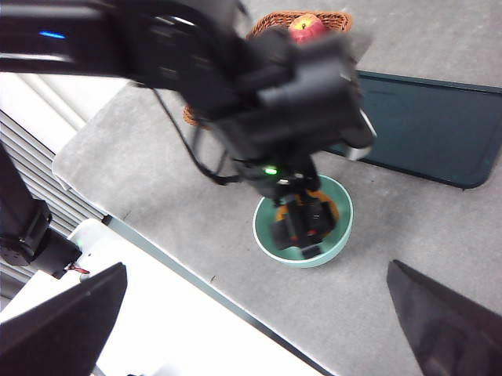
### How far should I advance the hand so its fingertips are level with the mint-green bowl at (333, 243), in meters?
0.237

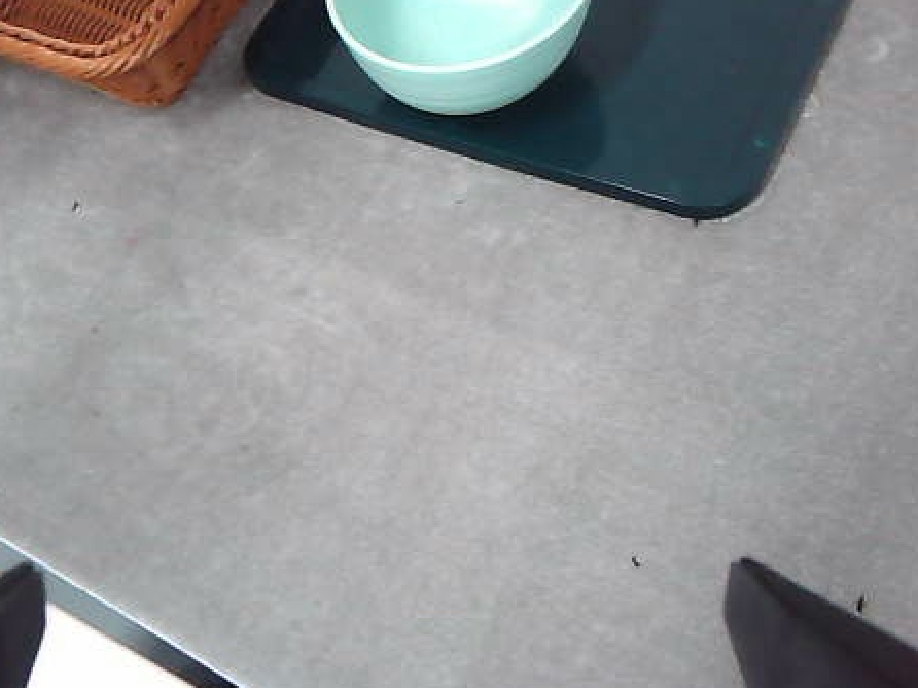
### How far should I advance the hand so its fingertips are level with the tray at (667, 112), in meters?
0.328

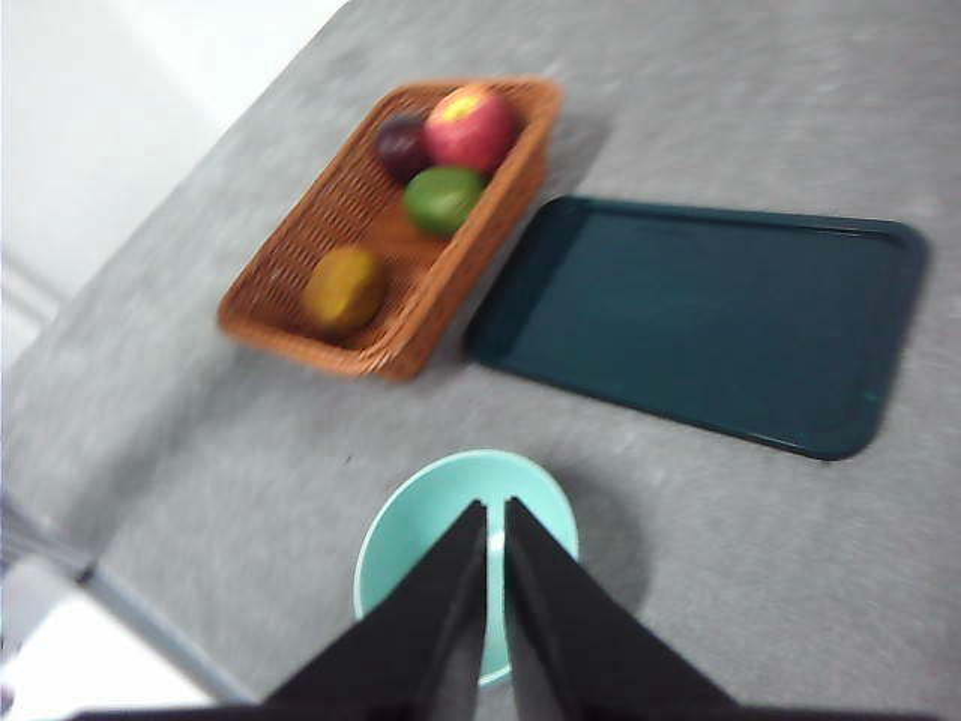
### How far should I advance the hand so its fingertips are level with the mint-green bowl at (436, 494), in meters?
0.224

